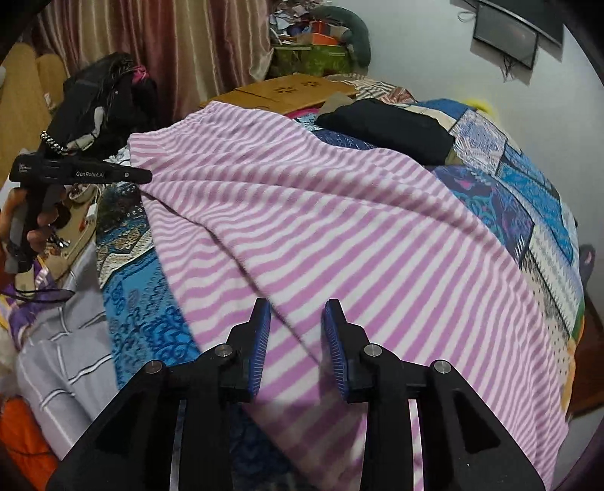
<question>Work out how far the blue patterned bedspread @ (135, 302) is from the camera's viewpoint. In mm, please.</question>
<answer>Approximately 142mm</answer>
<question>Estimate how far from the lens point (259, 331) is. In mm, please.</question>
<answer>Approximately 94mm</answer>
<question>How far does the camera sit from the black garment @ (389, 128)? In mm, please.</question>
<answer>Approximately 366mm</answer>
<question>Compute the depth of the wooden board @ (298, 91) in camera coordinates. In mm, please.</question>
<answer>Approximately 688mm</answer>
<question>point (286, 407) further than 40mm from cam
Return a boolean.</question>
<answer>True</answer>
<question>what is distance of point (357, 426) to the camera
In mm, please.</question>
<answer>Approximately 87mm</answer>
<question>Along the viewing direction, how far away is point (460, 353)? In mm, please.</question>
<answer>Approximately 109mm</answer>
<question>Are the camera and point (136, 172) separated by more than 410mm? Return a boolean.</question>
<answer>False</answer>
